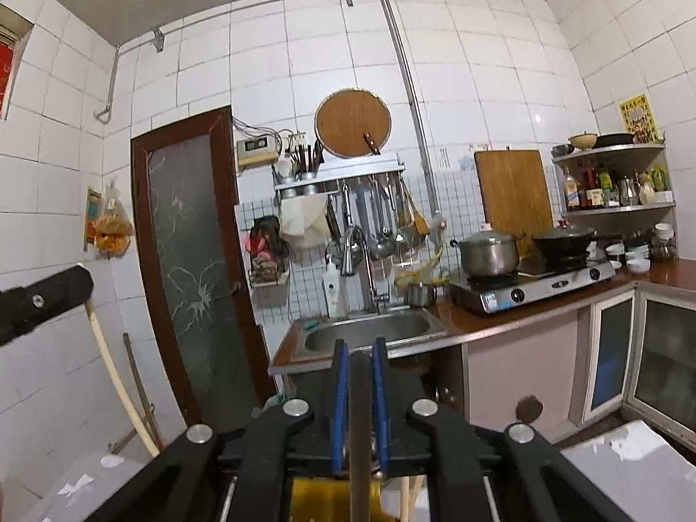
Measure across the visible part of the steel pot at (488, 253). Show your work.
True size ~ 18.7 cm
Edges: (477, 231), (499, 275)
Size in pixels = sqrt((499 - 477)**2 + (275 - 231)**2) = 49 px
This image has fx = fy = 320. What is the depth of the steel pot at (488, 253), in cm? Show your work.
Distance = focal length * true size / size in pixels = 320 * 18.7 / 49 = 122.1 cm
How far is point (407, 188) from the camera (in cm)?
146.3
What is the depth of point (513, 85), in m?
1.463
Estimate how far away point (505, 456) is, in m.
0.060
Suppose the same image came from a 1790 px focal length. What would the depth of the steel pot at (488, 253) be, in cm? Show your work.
Distance = focal length * true size / size in pixels = 1790 * 18.7 / 49 = 683.1 cm
